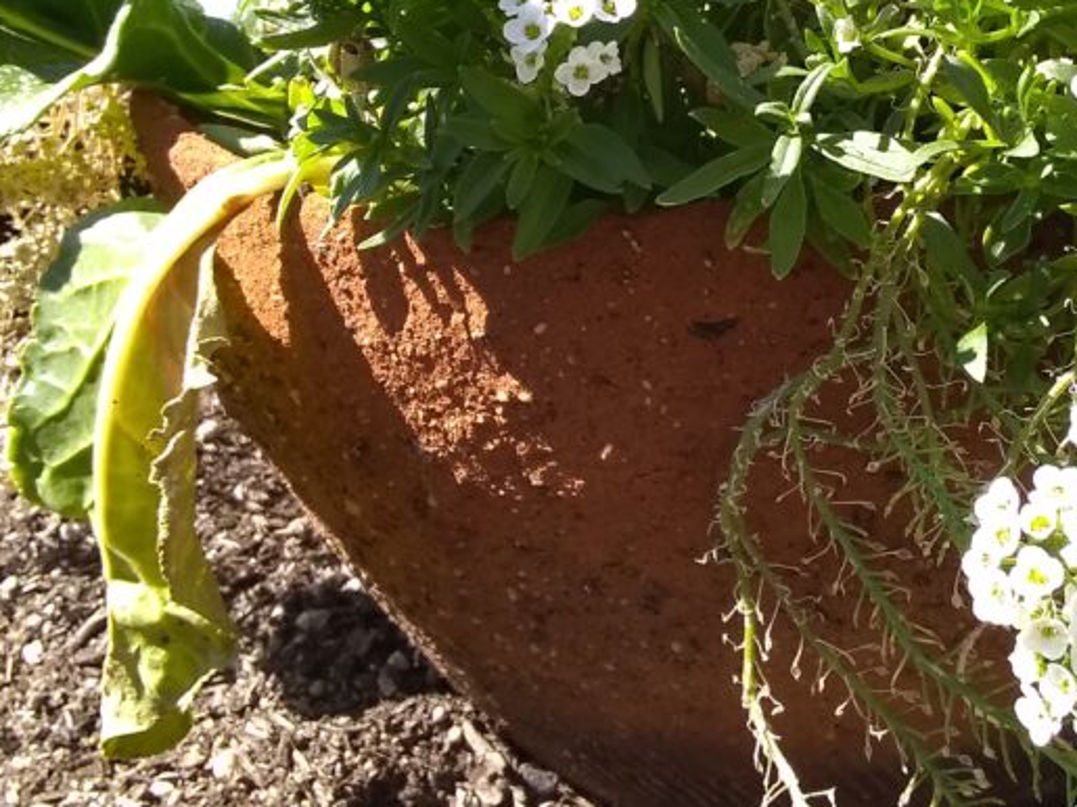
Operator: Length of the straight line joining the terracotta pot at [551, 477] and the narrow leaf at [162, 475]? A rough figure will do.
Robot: 6 cm
